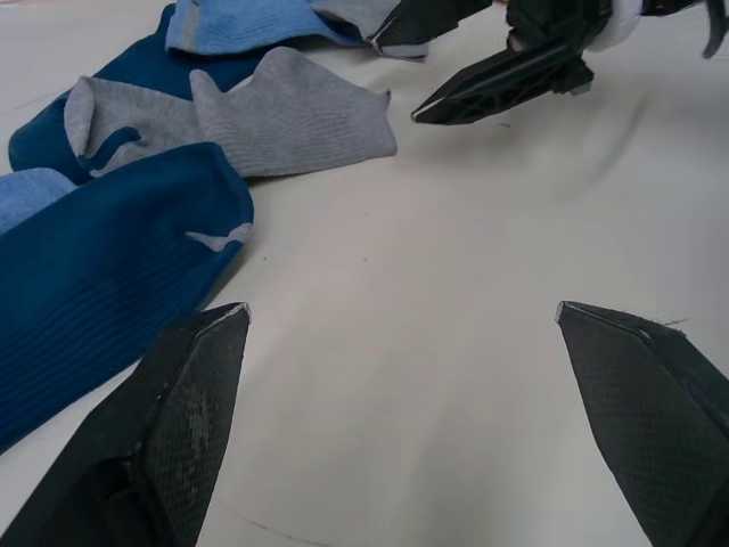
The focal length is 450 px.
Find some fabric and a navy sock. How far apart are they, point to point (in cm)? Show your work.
Fabric: at (300, 119), depth: about 25.7 cm
Navy sock: at (39, 145), depth: about 21.9 cm
Gap across the image: about 12.5 cm
Depth gap = 25.7 - 21.9 = 3.8 cm
Distance = sqrt(gap across the image^2 + depth gap^2) = sqrt(12.5^2 + 3.8^2) = 13.1 cm
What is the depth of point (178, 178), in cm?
19.7
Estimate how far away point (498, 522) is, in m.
0.14
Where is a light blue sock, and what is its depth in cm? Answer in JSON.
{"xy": [29, 190], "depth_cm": 20.2}
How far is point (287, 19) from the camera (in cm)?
31.3
